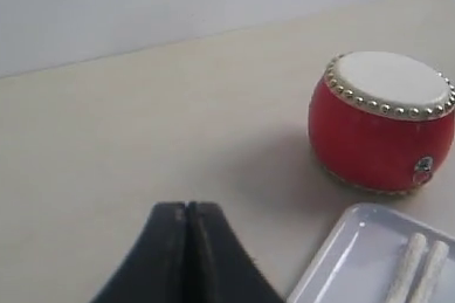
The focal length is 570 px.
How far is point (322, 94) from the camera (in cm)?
55.7
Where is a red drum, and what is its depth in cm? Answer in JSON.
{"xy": [381, 114], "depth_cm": 50.9}
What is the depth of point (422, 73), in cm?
56.1
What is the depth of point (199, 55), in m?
0.792
